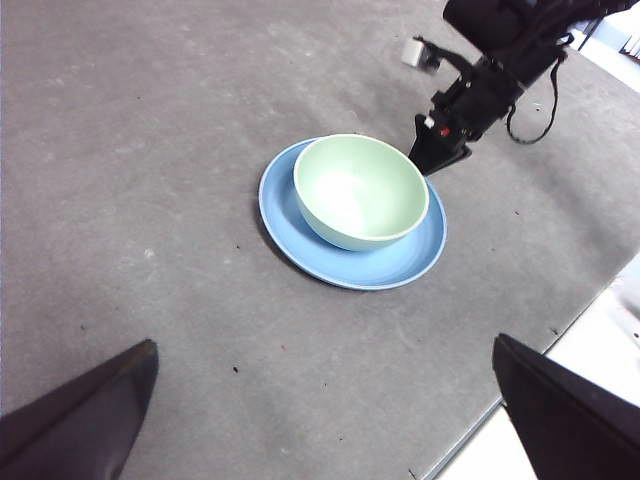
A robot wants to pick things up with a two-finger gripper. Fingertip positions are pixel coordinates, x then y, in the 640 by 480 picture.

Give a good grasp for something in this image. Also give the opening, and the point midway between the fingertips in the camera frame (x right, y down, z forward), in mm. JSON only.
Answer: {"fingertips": [[282, 180], [355, 208]], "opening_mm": 83, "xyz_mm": [-9, -49, 479]}

